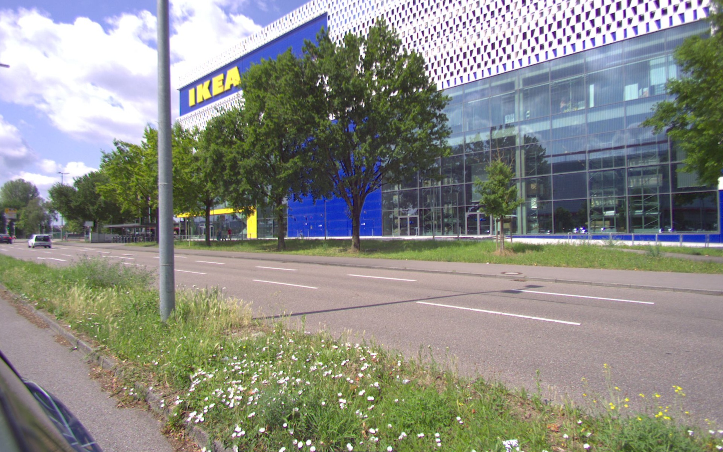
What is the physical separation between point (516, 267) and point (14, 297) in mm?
16834

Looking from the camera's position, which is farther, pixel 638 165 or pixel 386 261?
pixel 638 165

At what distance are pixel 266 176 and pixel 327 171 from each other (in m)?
7.69

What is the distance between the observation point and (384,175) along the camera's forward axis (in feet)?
78.1

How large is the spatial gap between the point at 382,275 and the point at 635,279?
866 centimetres

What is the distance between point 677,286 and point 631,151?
2368 cm

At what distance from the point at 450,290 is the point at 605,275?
6.94 m

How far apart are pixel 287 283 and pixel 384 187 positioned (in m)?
16.1

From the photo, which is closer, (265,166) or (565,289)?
(565,289)

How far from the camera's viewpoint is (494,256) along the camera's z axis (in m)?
19.8

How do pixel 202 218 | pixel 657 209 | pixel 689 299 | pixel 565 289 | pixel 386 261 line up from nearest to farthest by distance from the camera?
pixel 689 299
pixel 565 289
pixel 386 261
pixel 657 209
pixel 202 218

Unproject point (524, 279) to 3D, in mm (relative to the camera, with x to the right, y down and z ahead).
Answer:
(5892, 1851, 13129)

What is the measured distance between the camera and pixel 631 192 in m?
29.5

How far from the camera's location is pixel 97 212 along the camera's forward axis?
57948mm

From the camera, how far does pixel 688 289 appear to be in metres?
10.4

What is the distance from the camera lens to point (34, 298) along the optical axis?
7848mm

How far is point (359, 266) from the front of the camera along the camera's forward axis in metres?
19.3

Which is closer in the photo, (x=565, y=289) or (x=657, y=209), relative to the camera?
(x=565, y=289)

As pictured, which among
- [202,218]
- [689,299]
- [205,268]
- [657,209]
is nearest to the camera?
[689,299]

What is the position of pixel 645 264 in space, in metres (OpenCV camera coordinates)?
(10.87, 1.46, 14.10)

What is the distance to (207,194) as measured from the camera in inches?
1453

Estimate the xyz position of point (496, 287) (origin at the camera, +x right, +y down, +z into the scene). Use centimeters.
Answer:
(430, 187, 1152)

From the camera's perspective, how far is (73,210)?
5661cm
